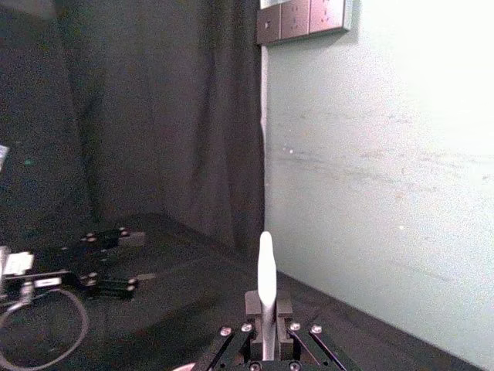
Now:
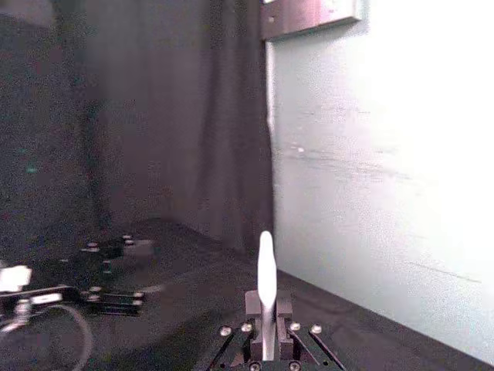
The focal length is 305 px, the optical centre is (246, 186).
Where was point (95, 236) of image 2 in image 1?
[90, 227]
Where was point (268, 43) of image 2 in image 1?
[264, 47]
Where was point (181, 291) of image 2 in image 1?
[172, 281]
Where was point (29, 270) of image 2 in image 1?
[32, 256]
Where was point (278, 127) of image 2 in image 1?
[270, 128]
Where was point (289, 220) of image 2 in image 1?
[279, 219]
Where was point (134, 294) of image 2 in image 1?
[128, 281]
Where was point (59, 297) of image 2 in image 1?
[59, 282]
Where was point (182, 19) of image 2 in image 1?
[180, 22]
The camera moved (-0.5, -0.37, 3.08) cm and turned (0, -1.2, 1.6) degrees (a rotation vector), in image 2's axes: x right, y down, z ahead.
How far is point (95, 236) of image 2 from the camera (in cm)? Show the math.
Same point in image 1: (90, 227)
Lens distortion: small
Corrected for the turn = (90, 227) rotated by (0, 1.2, -1.6) degrees = (99, 231)
Disparity in y = 231 − 236 = -5 px, too small to triangulate
Depth ≈ 75.0 cm
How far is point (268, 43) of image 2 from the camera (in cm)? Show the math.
Same point in image 1: (264, 47)
Lens distortion: small
Corrected for the turn = (264, 47) rotated by (0, 1.2, -1.6) degrees = (267, 46)
Disparity in y = 46 − 43 = 3 px, too small to triangulate
Depth ≈ 82.6 cm
